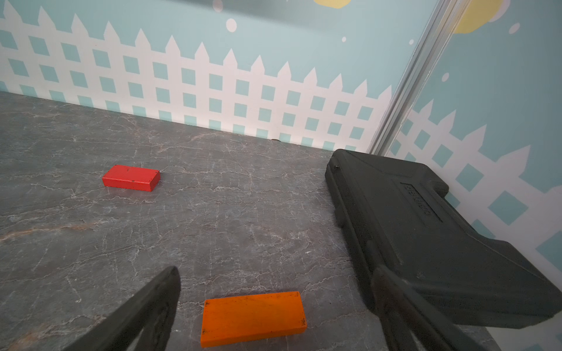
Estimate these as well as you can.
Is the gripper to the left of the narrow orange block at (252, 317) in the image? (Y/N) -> N
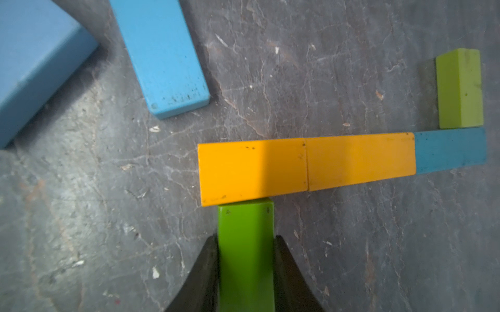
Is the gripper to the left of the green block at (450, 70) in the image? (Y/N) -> Y
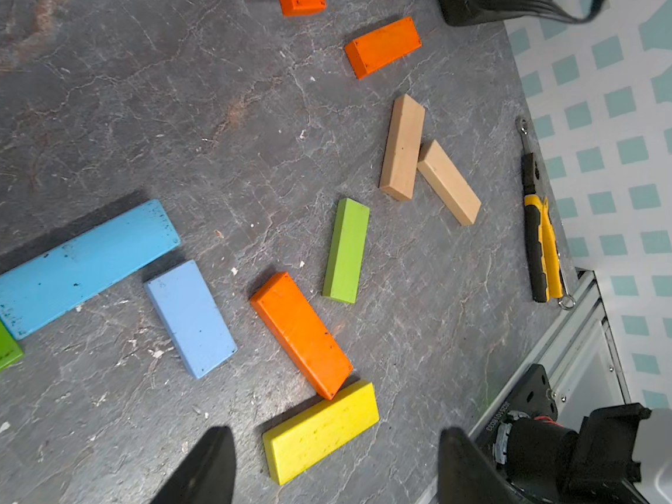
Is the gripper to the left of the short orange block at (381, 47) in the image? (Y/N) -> Y
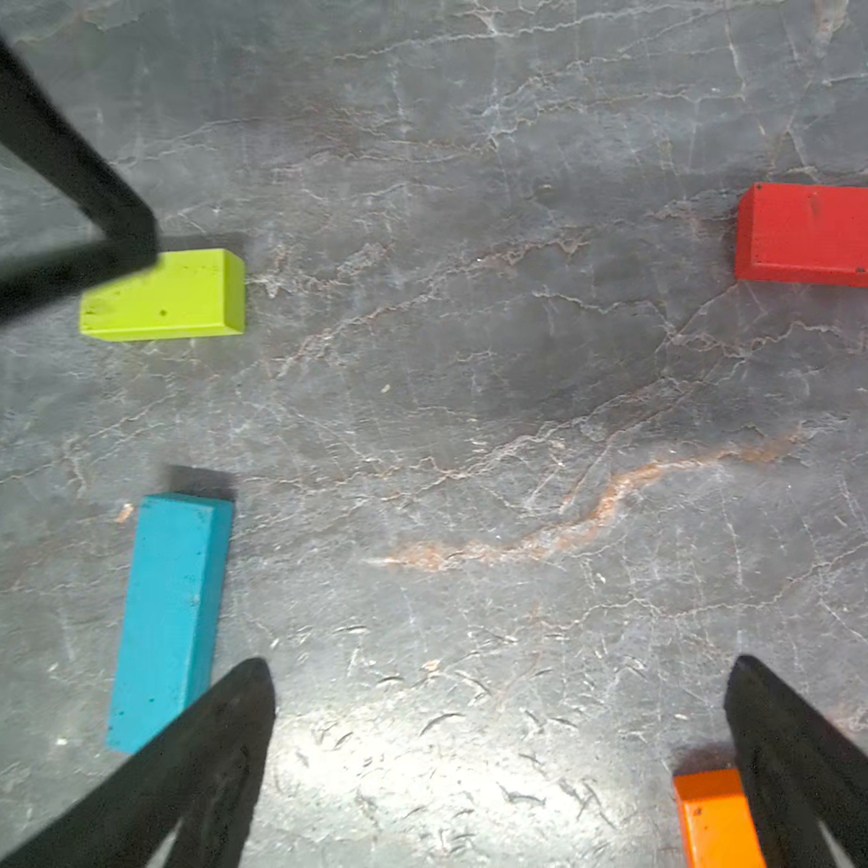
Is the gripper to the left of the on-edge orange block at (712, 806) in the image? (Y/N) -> Y
